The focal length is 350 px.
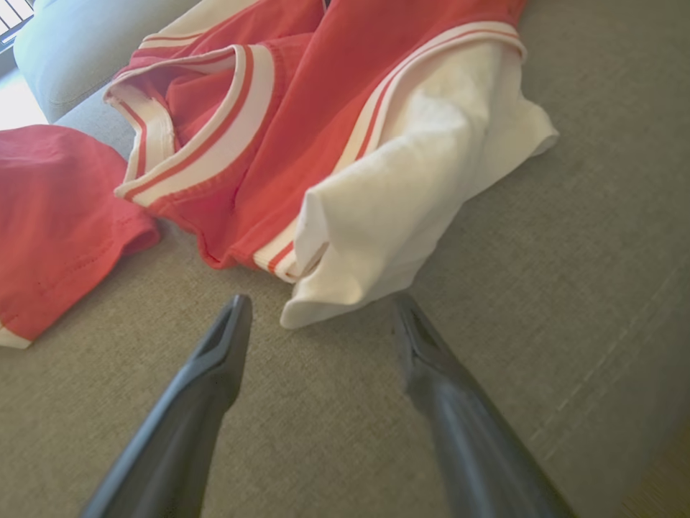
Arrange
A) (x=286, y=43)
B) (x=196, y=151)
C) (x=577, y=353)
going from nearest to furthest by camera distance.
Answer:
(x=577, y=353)
(x=196, y=151)
(x=286, y=43)

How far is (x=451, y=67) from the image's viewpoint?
13.0 centimetres

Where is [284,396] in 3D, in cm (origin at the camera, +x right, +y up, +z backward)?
(-2.1, -4.7, -11.7)

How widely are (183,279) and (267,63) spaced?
0.346 ft

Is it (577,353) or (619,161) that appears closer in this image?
(577,353)

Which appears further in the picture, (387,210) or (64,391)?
(64,391)

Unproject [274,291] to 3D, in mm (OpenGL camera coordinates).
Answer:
(-28, -12, -135)

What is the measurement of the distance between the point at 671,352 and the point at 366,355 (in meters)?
0.105

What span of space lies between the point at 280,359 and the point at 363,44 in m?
0.139

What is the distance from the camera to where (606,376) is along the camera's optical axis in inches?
4.66

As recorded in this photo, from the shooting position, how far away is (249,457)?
0.359 feet

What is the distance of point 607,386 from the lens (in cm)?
11.8

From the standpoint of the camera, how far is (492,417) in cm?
6.5

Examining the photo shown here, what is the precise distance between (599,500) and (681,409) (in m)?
0.044

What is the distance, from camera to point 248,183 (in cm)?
14.8

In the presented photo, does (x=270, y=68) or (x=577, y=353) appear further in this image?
(x=270, y=68)

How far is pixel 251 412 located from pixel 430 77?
0.133 metres

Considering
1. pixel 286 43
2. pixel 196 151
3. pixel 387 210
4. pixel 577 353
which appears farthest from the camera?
pixel 286 43

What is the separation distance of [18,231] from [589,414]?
245 mm

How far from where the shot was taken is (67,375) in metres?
0.131

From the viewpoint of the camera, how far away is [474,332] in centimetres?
12.3

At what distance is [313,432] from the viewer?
0.367 feet

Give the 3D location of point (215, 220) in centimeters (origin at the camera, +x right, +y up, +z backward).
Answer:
(-5.4, 1.6, -14.4)
